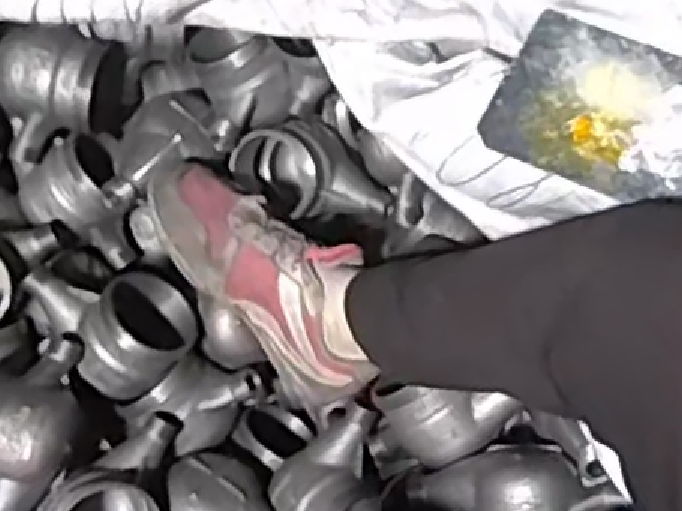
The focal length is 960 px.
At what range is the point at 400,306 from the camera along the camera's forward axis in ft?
2.197

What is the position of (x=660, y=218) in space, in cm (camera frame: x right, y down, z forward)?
(15.4, -1.8, 44.8)

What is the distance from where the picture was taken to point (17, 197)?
85.1cm

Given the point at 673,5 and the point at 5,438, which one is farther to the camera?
the point at 5,438

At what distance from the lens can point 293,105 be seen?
2.613ft

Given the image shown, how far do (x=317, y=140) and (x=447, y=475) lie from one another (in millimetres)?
296

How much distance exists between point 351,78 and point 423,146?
0.067 metres

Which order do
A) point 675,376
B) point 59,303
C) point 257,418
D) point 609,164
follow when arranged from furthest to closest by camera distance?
1. point 257,418
2. point 59,303
3. point 609,164
4. point 675,376

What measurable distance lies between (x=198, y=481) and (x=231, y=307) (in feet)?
0.453

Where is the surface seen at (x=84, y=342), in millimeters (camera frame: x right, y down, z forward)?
(-192, 67, 753)

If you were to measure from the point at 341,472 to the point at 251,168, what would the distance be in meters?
0.273

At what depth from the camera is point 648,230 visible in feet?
1.471

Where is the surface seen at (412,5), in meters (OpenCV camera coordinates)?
(0.045, -0.153, 0.590)

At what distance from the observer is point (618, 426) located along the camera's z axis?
0.483 meters

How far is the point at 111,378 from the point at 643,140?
44.3 cm

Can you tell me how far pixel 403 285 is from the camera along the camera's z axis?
2.226ft

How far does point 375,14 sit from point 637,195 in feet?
0.640

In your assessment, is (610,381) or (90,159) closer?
(610,381)

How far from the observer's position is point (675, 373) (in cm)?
44.2

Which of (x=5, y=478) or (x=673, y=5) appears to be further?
(x=5, y=478)

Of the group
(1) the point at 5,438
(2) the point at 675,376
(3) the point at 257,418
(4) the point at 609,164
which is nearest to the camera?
(2) the point at 675,376

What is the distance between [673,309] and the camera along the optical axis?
44.1 centimetres

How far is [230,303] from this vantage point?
777mm
